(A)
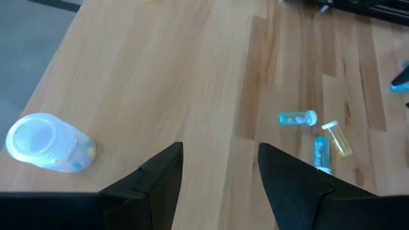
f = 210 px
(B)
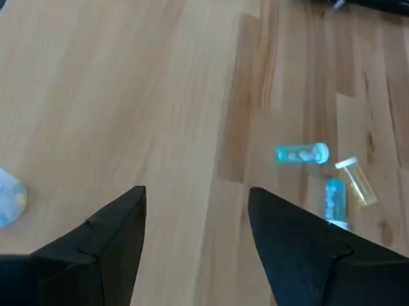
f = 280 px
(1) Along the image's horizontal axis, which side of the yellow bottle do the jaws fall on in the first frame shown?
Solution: left
